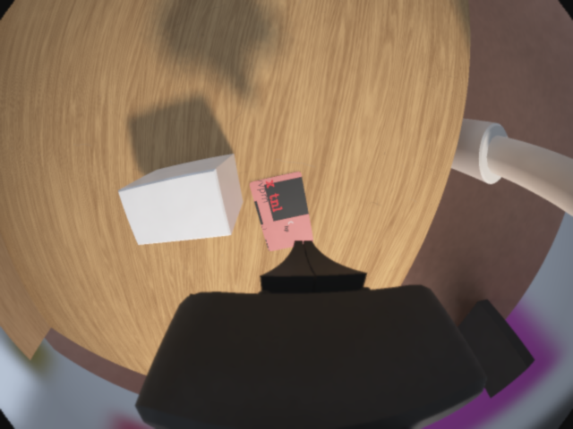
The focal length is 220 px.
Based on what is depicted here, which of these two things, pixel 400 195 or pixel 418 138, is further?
pixel 400 195

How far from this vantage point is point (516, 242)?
125.5 centimetres

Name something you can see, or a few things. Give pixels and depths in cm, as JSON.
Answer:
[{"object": "card", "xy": [282, 210], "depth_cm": 23.0}, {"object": "block", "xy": [184, 201], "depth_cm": 14.4}]

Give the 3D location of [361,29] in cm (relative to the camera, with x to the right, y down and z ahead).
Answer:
(7.6, -18.9, 15.2)

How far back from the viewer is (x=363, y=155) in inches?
8.26

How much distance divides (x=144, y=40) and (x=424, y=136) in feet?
1.09

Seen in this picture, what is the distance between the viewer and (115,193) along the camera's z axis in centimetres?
20.8

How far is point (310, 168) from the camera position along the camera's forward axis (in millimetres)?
213

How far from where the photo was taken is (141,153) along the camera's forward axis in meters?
0.19

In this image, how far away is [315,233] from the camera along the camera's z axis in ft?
0.80

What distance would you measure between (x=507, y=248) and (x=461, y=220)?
1.04 m

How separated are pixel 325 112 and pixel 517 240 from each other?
2.53m

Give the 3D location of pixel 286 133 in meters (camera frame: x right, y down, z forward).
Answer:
(0.000, -0.078, 0.198)

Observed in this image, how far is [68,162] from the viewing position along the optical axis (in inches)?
7.17

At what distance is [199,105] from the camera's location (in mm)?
180

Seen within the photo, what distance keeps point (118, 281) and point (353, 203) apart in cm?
37.3

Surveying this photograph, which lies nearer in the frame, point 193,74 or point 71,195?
point 193,74
